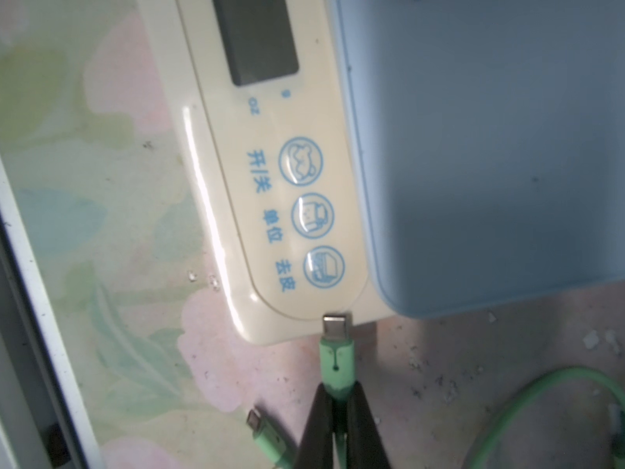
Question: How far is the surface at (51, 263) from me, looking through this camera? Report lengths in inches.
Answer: 4.1 in.

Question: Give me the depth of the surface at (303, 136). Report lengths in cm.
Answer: 7.6 cm.

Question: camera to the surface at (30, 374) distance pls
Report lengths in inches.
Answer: 5.0 in.

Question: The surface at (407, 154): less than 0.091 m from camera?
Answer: Yes.

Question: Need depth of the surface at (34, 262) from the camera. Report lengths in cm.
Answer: 10.5 cm.

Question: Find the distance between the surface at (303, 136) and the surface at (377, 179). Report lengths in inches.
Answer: 1.0 in.

